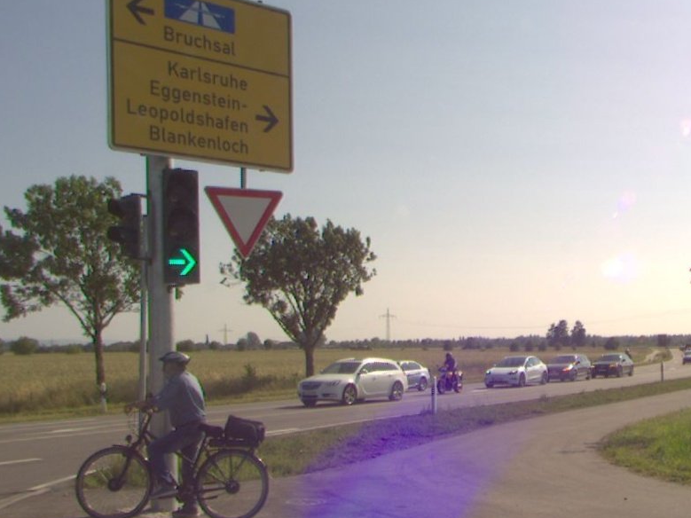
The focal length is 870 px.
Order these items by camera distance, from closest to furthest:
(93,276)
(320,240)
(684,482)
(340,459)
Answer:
(684,482)
(340,459)
(93,276)
(320,240)

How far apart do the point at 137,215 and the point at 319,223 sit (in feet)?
40.3

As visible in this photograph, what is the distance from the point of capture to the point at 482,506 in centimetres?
973

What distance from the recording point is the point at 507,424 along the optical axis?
2110 centimetres

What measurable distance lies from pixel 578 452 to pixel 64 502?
931 centimetres

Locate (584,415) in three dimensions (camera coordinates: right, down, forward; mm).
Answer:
(6778, 4231, 23788)

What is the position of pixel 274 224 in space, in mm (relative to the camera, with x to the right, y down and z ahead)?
(-761, -362, 10292)

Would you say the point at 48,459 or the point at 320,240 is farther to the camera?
the point at 320,240

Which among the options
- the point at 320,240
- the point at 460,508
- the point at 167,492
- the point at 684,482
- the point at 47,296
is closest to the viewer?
the point at 167,492

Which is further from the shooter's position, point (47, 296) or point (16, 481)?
point (47, 296)

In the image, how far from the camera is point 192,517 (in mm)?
9065

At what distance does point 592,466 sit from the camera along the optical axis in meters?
13.4

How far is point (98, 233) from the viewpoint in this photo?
38433 millimetres

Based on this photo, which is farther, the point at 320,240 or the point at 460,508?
the point at 320,240

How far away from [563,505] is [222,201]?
199 inches

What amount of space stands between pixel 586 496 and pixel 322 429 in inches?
356

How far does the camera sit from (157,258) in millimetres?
12274

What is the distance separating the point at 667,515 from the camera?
8953mm

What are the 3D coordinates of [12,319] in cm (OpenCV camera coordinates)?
(-1372, 262, 3956)

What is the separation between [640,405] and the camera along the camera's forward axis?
2713 cm

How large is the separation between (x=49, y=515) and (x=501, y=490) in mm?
5235

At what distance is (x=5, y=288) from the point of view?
3934 centimetres

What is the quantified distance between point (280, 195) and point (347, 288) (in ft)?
133
